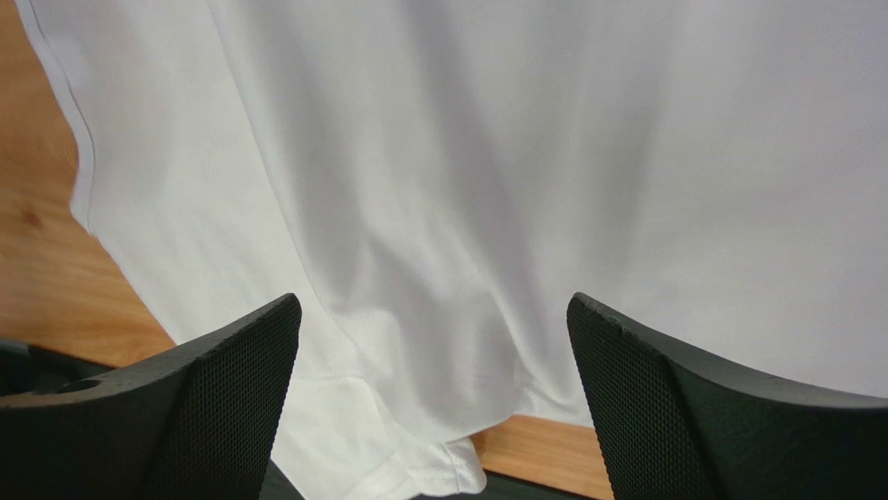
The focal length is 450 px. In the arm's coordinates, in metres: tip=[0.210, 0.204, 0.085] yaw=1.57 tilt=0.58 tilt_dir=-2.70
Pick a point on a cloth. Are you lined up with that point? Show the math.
Cloth: at (500, 156)
Going straight down, the gripper lands at: (479, 231)
Offset right in the image ~ 0.009 m
Offset up in the image ~ 0.036 m
Image right, in the arm's axes = (cos(yaw), sin(yaw)) = (cos(1.57), sin(1.57)) = (0.001, 1.000)
Image up, in the arm's axes = (-sin(yaw), cos(yaw)) = (-1.000, 0.001)
Move = offset right * image right + offset up * image up = 0.009 * (0.001, 1.000) + 0.036 * (-1.000, 0.001) = (-0.036, 0.009) m
Goal = tip + move = (0.210, 0.204) + (-0.036, 0.009) = (0.174, 0.213) m
Distance to move = sqrt((-0.036)**2 + 0.009**2) = 0.037 m
Lined up (within 0.02 m)? 0.037 >= 0.02, so no
